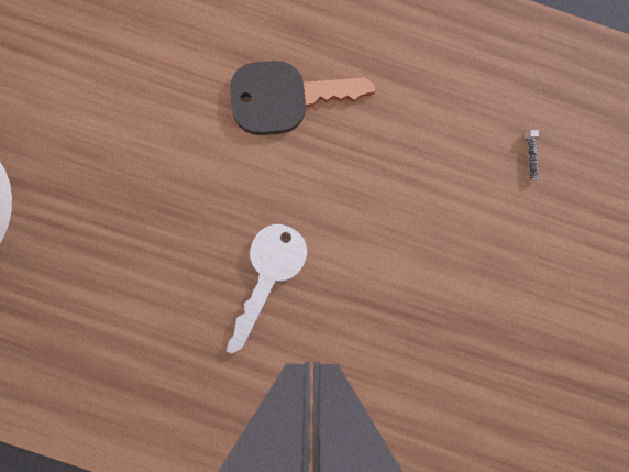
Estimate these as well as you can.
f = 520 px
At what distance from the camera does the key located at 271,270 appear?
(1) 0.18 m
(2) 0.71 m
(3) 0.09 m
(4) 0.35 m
1

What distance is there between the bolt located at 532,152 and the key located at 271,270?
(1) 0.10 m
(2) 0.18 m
1

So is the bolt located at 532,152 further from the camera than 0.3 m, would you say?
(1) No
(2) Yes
1

